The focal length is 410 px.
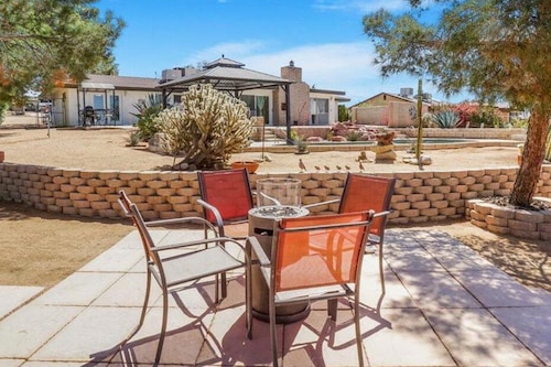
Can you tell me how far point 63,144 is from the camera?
1307cm

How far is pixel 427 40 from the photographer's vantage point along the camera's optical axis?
5.82 m

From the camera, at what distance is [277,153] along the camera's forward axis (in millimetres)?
12583

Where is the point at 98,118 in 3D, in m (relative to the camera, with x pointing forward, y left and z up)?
(23.53, 10.38, 3.82)

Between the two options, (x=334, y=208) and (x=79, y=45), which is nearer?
(x=334, y=208)

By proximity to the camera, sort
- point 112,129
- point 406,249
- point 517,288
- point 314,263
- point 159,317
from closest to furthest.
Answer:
point 314,263, point 159,317, point 517,288, point 406,249, point 112,129

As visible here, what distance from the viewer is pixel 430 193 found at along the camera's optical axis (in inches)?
249

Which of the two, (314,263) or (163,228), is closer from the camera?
(314,263)

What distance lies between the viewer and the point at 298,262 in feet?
7.62

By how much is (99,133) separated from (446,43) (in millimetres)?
15932

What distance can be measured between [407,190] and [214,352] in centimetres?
446

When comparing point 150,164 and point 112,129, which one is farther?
point 112,129

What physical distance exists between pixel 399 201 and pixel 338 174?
973 millimetres

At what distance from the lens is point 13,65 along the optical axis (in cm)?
802

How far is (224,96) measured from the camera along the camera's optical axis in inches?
300

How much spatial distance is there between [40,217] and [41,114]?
29.3m

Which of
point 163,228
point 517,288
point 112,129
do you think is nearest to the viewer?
point 517,288

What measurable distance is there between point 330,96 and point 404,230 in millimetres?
25360

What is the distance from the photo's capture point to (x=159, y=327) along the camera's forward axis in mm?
2838

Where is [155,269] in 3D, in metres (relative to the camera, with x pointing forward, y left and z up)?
(2.74, 0.80, -0.58)

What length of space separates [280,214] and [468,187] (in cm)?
468

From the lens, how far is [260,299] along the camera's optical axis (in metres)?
2.94

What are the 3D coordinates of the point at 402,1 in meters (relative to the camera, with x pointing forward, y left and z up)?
(5.98, -1.86, 2.66)
